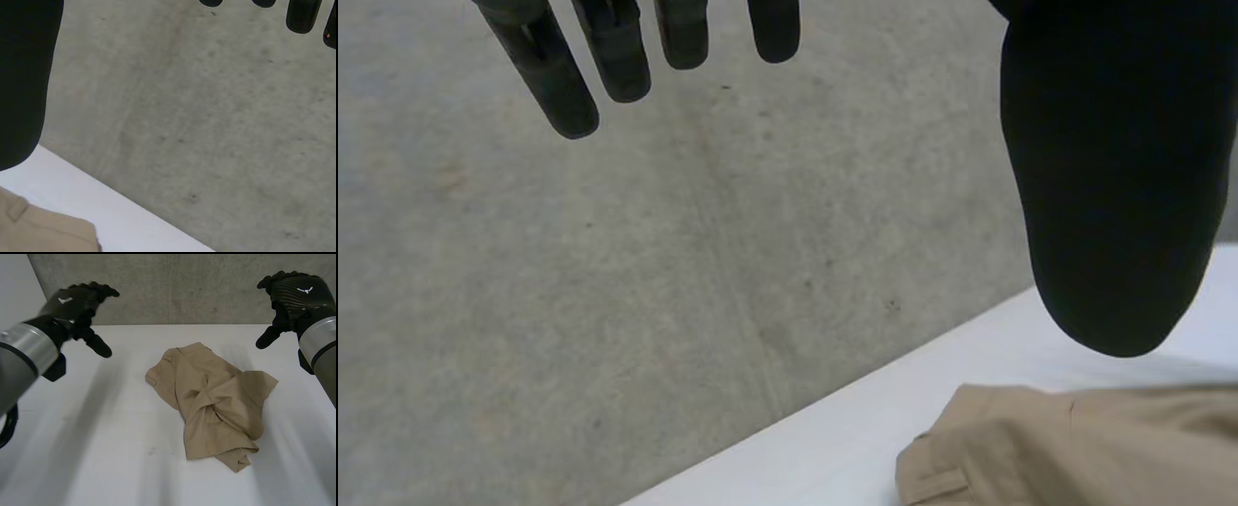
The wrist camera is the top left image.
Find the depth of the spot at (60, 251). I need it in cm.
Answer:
42.3
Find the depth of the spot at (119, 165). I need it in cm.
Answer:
73.0
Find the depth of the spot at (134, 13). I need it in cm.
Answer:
69.7
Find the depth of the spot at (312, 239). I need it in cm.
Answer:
62.3
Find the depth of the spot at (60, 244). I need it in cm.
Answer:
43.0
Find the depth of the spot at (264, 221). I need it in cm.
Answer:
64.7
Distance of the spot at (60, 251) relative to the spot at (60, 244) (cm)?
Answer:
0.9
